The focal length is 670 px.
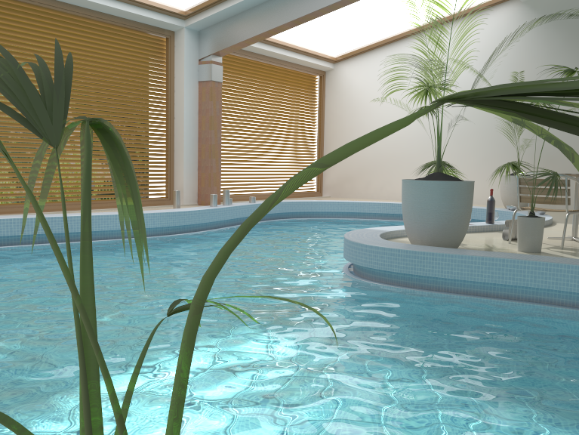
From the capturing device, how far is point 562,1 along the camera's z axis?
13.3 meters

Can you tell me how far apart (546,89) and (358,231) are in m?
6.73

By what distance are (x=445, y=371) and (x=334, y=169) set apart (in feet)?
42.6

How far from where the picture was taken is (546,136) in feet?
1.34

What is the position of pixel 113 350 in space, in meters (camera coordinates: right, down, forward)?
(-0.95, 0.72, 3.58)

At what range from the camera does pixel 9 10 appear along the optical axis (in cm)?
922

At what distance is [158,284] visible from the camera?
5574 millimetres

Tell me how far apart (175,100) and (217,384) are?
925 cm

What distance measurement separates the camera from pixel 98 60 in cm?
1066

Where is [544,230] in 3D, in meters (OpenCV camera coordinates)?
(3.22, 0.17, 8.46)

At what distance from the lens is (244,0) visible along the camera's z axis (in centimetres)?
1085

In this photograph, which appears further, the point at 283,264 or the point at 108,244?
the point at 108,244

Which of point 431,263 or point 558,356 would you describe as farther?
point 431,263

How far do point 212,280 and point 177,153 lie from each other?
11683 mm

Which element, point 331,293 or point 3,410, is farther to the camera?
point 331,293

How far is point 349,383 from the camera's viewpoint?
123 inches

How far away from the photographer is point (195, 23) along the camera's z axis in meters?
11.5

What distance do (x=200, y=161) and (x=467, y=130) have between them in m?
5.99

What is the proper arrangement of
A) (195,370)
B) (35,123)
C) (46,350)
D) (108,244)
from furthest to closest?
(108,244)
(46,350)
(195,370)
(35,123)

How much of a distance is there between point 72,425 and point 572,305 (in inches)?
151

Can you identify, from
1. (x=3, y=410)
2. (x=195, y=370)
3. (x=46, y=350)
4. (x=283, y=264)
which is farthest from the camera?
(x=283, y=264)

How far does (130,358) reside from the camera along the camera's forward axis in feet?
11.3

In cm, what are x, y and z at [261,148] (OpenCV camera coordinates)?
(-60, -149, 1450)
